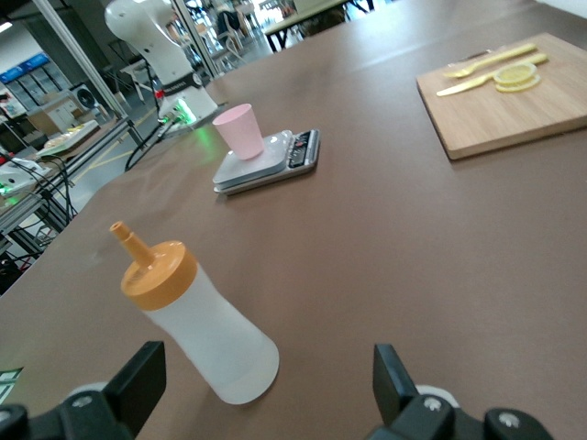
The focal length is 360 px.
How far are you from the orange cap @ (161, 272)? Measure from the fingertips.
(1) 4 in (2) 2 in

(1) 4 in

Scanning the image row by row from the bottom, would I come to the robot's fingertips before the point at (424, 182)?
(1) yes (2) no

(1) yes

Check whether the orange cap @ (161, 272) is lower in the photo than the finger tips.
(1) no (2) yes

(1) no

